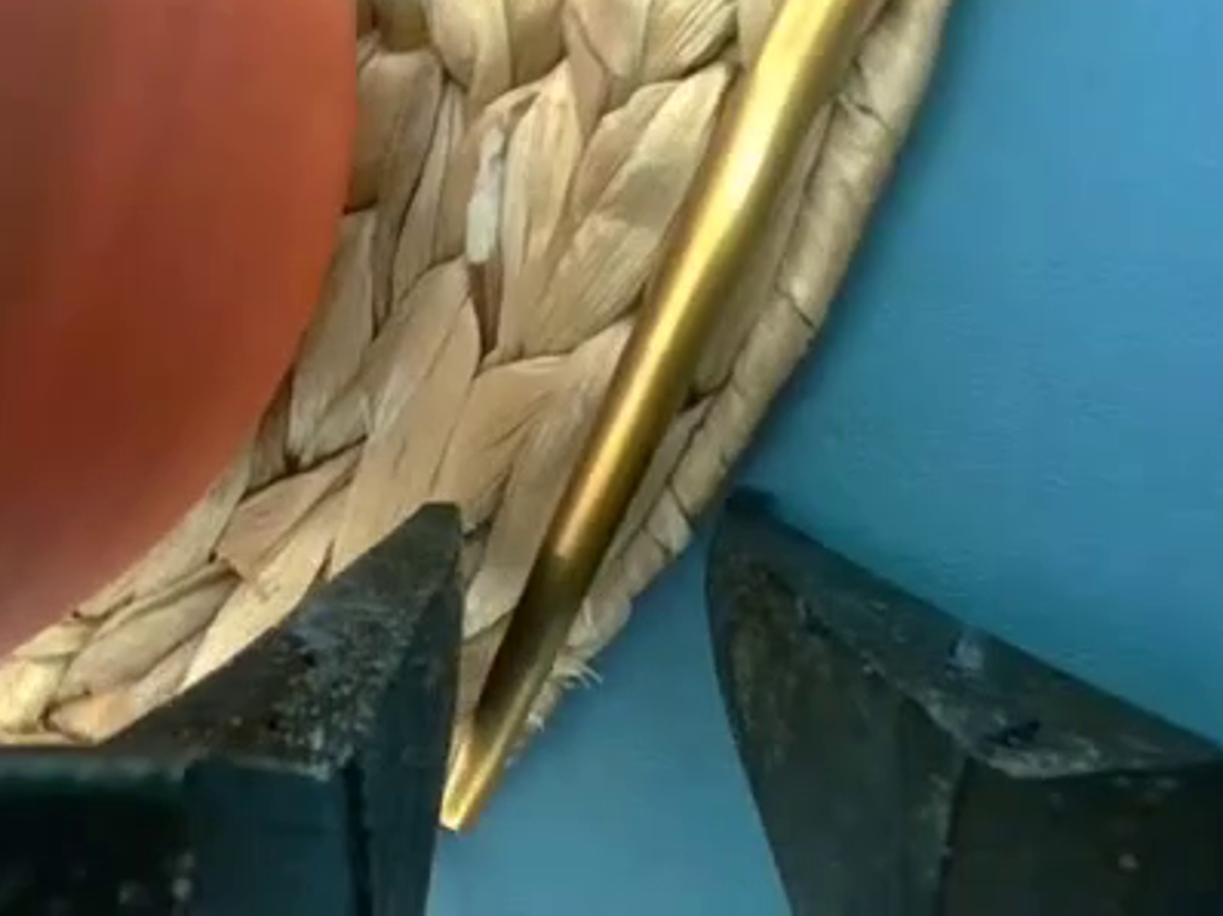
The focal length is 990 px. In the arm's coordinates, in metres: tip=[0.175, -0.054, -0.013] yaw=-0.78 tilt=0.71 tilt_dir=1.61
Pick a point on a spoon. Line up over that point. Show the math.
Spoon: at (711, 272)
Spot straight below the gripper: (577, 536)
Offset right in the image ~ 0.023 m
Offset up in the image ~ 0.023 m
Image right, in the arm's axes = (cos(yaw), sin(yaw)) = (cos(-0.78), sin(-0.78)) = (0.711, -0.703)
Image up, in the arm's axes = (-sin(yaw), cos(yaw)) = (0.703, 0.711)
Move = offset right * image right + offset up * image up = 0.023 * (0.711, -0.703) + 0.023 * (0.703, 0.711) = (0.033, 0.000) m
Target = tip + move = (0.175, -0.054) + (0.033, 0.000) = (0.208, -0.054) m
Length of the move = sqrt(0.033**2 + 0.000**2) = 0.033 m
Already lined up (within 0.02 m)? 0.033 >= 0.02, so no
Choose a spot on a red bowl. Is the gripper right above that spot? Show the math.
Red bowl: at (23, 213)
Spot straight below the gripper: (577, 536)
Offset right in the image ~ 0.003 m
Offset up in the image ~ 0.020 m
Image right, in the arm's axes = (cos(yaw), sin(yaw)) = (cos(-0.78), sin(-0.78)) = (0.711, -0.703)
Image up, in the arm's axes = (-sin(yaw), cos(yaw)) = (0.703, 0.711)
Move = offset right * image right + offset up * image up = 0.003 * (0.711, -0.703) + 0.020 * (0.703, 0.711) = (0.016, 0.012) m
Target = tip + move = (0.175, -0.054) + (0.016, 0.012) = (0.191, -0.042) m
Length of the move = sqrt(0.016**2 + 0.012**2) = 0.02000 m
Lined up (within 0.02 m)? 0.02000 >= 0.02, so no
